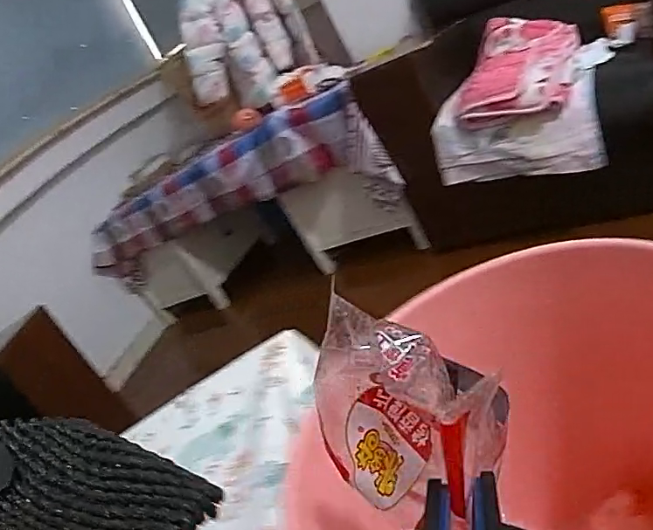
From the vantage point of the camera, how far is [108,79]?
87.62 inches

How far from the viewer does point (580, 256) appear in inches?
10.19

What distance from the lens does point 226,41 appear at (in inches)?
62.95

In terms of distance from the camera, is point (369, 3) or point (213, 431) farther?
point (369, 3)

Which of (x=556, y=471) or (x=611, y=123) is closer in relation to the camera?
(x=556, y=471)

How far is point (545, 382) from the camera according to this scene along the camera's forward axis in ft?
0.983

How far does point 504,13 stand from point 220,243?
1.312m

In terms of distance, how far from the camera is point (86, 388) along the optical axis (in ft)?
3.818

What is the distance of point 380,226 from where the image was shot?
156.8 centimetres

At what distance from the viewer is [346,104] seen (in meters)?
1.338

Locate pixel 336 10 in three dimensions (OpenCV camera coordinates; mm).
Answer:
(-12, -921, 1799)

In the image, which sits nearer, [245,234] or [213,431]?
[213,431]

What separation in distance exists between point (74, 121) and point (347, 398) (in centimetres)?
226.7

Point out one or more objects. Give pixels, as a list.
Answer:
- black net [88, 505]

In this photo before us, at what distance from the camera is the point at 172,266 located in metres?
2.023

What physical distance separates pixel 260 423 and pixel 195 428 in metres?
0.078

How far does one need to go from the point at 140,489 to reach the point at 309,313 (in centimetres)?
148.3

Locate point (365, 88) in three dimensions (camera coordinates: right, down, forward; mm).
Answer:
(77, -425, 1250)
